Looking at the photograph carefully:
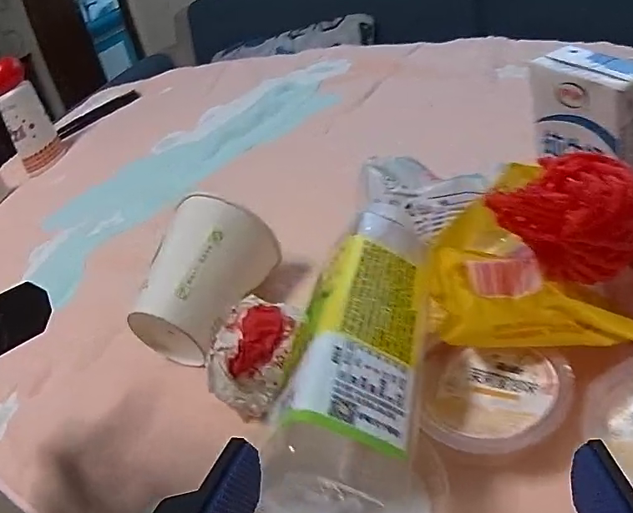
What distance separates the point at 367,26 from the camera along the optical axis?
138.3cm

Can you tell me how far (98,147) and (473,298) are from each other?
0.654m

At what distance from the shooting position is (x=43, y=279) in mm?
441

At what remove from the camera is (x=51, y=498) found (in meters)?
0.244

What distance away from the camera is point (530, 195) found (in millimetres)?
179

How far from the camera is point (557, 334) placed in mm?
185

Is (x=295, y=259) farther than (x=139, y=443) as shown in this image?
Yes

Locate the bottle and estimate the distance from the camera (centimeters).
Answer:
(357, 351), 16.6 centimeters

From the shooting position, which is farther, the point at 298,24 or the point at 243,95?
the point at 298,24

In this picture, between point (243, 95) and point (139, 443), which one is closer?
point (139, 443)

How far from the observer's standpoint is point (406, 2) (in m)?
1.317

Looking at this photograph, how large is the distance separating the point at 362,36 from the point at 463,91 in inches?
39.25

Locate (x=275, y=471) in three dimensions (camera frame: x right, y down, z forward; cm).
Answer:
(-1.5, 6.6, 15.0)

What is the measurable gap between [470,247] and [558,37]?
1.193 metres

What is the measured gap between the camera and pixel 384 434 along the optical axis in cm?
14.6

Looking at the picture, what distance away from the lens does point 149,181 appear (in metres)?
0.530

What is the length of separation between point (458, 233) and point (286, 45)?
4.544 feet

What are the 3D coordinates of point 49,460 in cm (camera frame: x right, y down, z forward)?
(-16.9, 11.6, 26.6)
